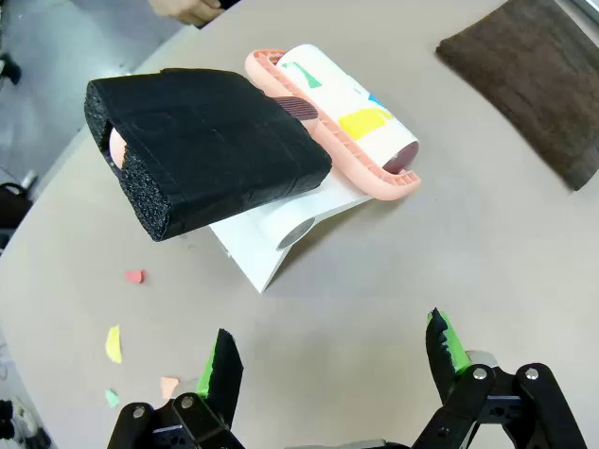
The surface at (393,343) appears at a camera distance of 0.23 metres.
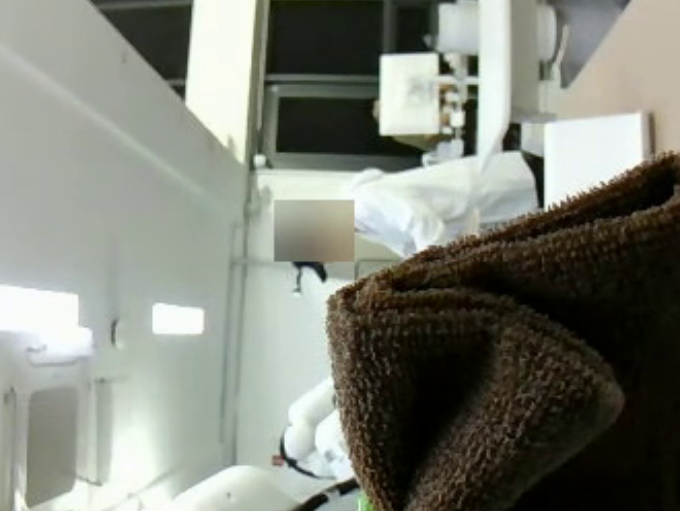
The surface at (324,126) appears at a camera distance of 6.01 metres.
